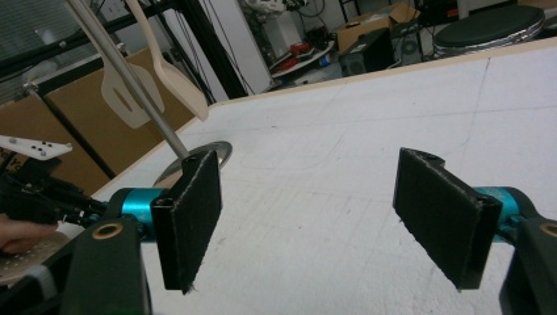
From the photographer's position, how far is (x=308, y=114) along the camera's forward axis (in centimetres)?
44.5

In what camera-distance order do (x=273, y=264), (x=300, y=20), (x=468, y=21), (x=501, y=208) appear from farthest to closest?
(x=300, y=20)
(x=468, y=21)
(x=273, y=264)
(x=501, y=208)

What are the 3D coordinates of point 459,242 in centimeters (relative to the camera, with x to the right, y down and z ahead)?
(4.5, 2.2, 7.1)

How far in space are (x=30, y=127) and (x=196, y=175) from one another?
2.04 m

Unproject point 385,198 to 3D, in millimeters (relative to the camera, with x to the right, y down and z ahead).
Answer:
(88, 35, 236)

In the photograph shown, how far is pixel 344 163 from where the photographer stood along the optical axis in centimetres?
30.0

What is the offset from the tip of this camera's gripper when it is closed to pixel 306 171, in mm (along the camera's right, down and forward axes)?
(22, 10, 207)

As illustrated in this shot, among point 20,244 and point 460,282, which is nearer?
point 460,282

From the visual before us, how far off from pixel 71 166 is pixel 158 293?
6.162ft

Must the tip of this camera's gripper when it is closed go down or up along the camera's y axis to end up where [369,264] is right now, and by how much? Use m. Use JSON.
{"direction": "down", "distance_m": 0.067}

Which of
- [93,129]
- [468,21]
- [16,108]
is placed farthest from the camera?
[93,129]

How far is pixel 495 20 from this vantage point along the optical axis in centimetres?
97.9

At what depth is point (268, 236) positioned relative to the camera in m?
0.26

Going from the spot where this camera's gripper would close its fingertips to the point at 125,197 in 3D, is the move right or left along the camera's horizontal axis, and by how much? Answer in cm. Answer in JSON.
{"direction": "left", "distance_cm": 5.1}

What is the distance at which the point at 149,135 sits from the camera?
2.05m

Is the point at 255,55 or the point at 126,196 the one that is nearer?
the point at 126,196

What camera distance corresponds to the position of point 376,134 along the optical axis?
320 mm

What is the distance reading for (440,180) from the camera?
0.08 m

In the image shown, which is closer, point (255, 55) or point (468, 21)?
point (468, 21)

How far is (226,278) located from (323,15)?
3.68 meters

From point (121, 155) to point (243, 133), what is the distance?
174.5cm

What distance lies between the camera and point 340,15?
3306 mm

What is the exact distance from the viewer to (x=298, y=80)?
2984 millimetres

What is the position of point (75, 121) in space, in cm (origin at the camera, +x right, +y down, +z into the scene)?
(-124.7, -21.7, 173.9)

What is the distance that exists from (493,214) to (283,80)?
3.17 m

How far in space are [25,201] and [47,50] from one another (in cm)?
102.9

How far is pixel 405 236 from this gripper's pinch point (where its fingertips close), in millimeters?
129
